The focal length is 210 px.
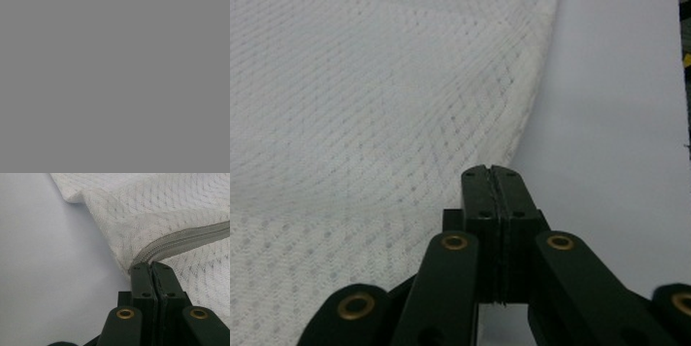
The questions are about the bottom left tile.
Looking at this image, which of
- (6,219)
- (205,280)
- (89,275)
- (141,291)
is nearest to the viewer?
(141,291)

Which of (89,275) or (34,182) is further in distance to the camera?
(34,182)

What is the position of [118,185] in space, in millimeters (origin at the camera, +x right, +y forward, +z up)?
(3, 182, 63)

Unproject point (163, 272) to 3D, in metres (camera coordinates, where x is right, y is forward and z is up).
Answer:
(0.022, 0.093, -0.006)

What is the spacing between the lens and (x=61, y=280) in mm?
136

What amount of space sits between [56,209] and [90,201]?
0.123 feet

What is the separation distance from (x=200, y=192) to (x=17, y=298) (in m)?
0.159

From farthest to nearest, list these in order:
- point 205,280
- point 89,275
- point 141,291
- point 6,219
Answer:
point 6,219 > point 89,275 > point 205,280 > point 141,291

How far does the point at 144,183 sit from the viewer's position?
0.586 feet

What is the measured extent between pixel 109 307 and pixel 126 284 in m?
0.018

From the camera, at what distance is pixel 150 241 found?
0.391 ft

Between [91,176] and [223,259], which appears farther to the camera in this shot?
[91,176]

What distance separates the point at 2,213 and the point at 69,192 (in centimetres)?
5.6

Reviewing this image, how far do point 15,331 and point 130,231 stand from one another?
87 millimetres

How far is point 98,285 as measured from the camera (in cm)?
13.1

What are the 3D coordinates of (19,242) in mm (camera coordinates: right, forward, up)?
(-69, 157, 12)

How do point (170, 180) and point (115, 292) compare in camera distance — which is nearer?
point (115, 292)

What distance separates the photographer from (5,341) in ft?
0.385

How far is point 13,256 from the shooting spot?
150 mm

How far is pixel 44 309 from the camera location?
12.6 cm

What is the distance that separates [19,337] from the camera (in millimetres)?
118

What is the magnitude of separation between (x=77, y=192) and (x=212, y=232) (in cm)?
10.8

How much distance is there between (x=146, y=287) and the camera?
3.25 inches
